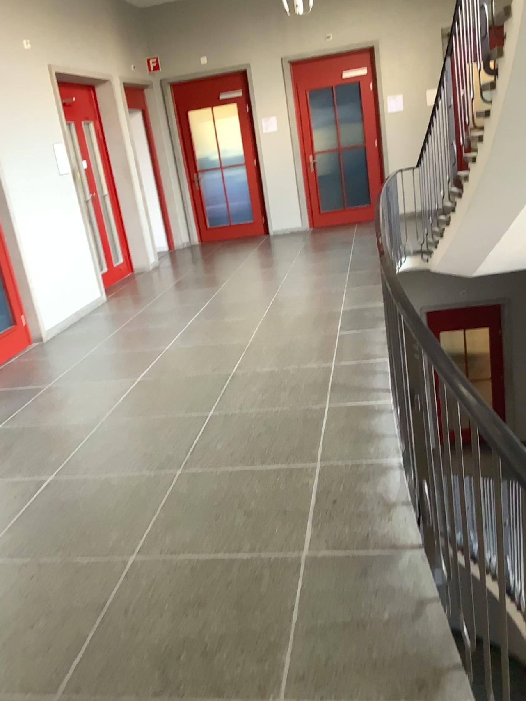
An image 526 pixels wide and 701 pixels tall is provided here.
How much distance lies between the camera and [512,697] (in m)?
1.38

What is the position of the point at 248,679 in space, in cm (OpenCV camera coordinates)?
(-4, 97, 194)

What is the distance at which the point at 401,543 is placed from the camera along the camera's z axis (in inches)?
96.4

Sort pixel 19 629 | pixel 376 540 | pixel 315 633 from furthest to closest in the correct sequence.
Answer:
pixel 376 540
pixel 19 629
pixel 315 633

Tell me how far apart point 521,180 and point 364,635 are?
3453 mm

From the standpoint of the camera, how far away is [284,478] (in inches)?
119

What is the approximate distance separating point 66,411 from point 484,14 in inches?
142

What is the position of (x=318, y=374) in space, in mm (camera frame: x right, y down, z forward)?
(359, 156, 4238)

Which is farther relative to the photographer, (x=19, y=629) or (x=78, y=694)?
(x=19, y=629)

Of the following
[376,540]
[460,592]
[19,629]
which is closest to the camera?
[460,592]

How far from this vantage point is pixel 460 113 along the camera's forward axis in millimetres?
4578

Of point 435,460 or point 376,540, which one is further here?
point 376,540

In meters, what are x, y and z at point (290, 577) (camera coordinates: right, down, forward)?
(0.10, 0.81, 2.36)

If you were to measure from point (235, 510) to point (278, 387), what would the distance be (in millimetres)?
1383

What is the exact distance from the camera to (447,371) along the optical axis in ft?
5.58

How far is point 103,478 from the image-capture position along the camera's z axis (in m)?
3.26

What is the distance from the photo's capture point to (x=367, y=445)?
3.25 meters

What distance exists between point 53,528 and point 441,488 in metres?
1.78

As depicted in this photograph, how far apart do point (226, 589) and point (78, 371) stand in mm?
2999

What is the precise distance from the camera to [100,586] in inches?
96.6

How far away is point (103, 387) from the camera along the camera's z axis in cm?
457

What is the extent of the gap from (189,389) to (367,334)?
141cm
